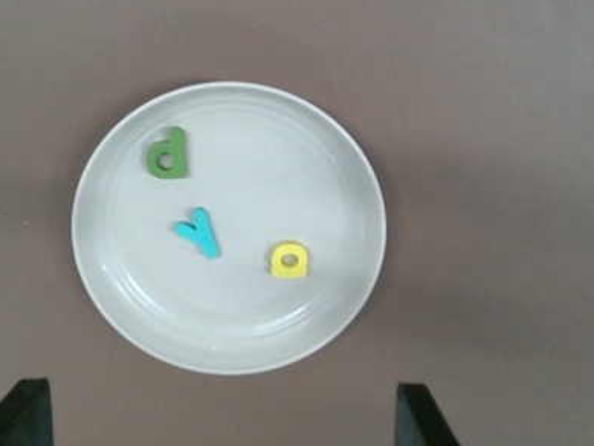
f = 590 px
How much distance separates the camera from pixel (x=43, y=228)? Reply in plain English. I'd estimate 391 millimetres.
Estimate the distance between the camera and pixel (x=403, y=45). Reply in plain English. Maybe 363 millimetres.
Give me the depth of pixel (x=77, y=115). Reply in plain English. Roughly 366 millimetres from the viewpoint.
depth from camera for pixel (x=284, y=246)
Reply in plain English. Roughly 397 millimetres from the viewpoint.
Let me know the depth of pixel (x=165, y=226). Reply in plain English. Around 389 millimetres.
what is distance of pixel (x=223, y=197) to the camera
Reply in plain English. 385 millimetres or so.
Where along the depth axis is pixel (x=96, y=139), counting from the camera? Reply in plain English. Roughly 372 millimetres.
